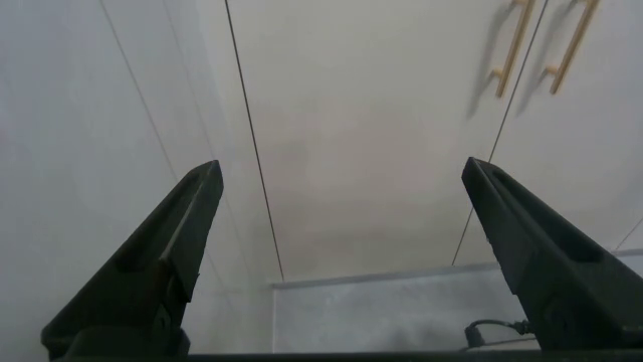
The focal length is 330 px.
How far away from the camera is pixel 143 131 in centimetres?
23.1

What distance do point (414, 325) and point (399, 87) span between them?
0.575 meters

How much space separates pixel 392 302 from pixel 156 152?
719mm

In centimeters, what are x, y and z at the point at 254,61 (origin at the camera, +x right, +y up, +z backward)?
(-8.2, 15.6, -41.3)

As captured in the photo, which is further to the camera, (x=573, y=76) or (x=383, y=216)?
(x=383, y=216)

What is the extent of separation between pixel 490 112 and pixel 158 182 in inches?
18.88

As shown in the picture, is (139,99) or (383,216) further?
(383,216)

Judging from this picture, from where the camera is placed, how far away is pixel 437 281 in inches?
33.74

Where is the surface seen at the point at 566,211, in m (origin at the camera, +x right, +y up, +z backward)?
(0.523, -0.056, -0.681)

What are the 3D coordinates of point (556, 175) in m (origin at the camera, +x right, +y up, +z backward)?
(0.445, 0.018, -0.606)

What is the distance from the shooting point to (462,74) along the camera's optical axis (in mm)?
457

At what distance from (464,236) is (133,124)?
68.0cm

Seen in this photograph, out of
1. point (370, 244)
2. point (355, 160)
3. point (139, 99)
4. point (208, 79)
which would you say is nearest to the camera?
point (139, 99)

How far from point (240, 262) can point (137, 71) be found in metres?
0.345

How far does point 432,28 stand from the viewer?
41.0cm

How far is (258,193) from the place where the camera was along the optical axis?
56.3cm

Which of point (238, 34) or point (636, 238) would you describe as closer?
point (238, 34)

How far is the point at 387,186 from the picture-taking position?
0.588 m

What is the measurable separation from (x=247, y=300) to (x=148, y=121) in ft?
1.269

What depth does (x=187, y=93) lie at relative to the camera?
314 millimetres

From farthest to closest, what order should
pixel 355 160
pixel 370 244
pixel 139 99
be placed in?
pixel 370 244, pixel 355 160, pixel 139 99

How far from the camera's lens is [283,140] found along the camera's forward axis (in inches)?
19.60

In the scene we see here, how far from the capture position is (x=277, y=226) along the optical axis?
62.7cm
